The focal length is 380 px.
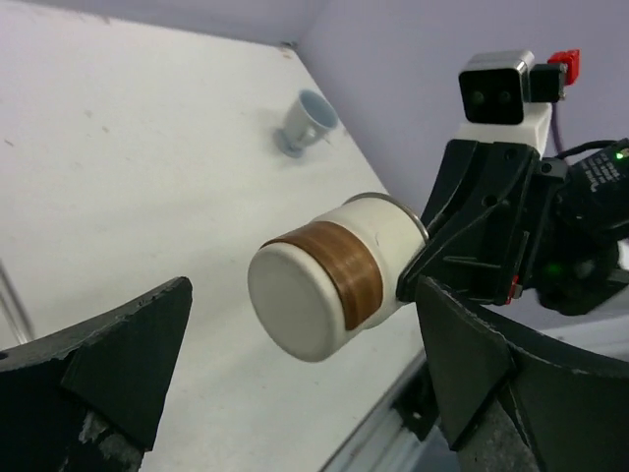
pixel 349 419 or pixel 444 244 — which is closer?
pixel 444 244

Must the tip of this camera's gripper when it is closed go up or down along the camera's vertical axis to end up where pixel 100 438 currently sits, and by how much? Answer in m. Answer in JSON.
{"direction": "down", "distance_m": 0.023}

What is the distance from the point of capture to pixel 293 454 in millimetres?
428

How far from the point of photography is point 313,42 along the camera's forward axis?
3.083 ft

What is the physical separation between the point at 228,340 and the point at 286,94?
539mm

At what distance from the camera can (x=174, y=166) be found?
522mm

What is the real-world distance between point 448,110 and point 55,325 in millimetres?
760

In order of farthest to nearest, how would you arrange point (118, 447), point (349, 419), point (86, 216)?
point (349, 419) > point (86, 216) > point (118, 447)

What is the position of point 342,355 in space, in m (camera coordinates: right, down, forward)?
(0.031, 0.165, 0.542)

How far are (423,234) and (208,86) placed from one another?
55.9 cm

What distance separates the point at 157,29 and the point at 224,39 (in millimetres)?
145

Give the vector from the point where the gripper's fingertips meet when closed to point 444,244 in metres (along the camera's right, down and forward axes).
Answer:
(0.078, -0.021, 0.066)

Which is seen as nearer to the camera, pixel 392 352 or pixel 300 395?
pixel 300 395

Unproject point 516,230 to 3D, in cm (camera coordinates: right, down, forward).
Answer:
(12.0, -0.5, 23.3)

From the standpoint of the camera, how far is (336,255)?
18.2cm

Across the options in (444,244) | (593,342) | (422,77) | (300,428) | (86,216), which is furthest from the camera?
(422,77)

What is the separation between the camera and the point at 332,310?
17.2 centimetres

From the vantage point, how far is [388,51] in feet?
2.742

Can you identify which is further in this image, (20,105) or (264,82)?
(264,82)

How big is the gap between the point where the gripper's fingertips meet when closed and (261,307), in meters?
0.063

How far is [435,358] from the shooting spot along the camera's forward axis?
12.0 centimetres

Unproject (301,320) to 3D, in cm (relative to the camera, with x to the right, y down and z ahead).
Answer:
(-1.0, 3.9, 18.7)

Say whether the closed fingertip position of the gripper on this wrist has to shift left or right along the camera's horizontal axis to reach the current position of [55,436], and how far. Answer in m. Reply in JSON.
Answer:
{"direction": "left", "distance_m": 0.045}

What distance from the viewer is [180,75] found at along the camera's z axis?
61.8 centimetres

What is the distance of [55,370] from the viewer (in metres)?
0.077

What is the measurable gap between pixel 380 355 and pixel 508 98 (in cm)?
43.9

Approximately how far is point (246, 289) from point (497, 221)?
34.2 cm
